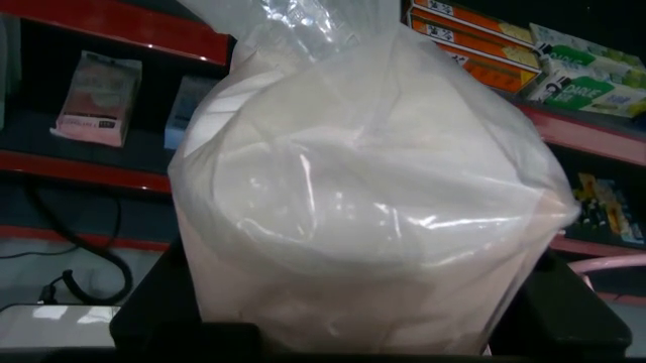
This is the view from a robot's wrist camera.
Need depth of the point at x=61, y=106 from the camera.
about 677 millimetres
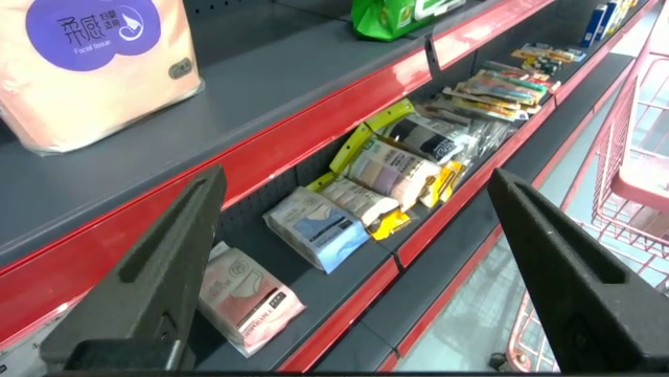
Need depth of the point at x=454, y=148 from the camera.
about 770 millimetres
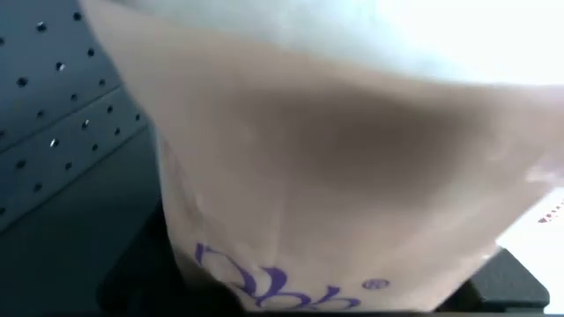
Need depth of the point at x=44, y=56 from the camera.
about 177 millimetres
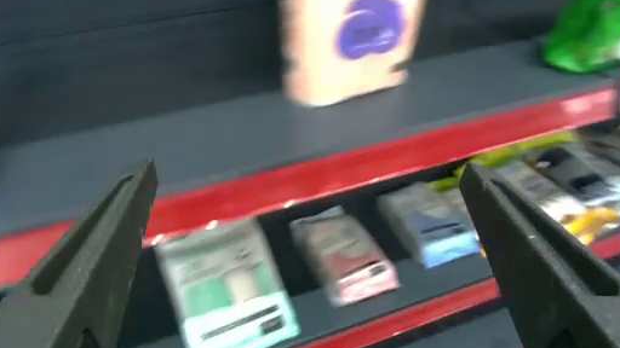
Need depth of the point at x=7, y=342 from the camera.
about 62 millimetres
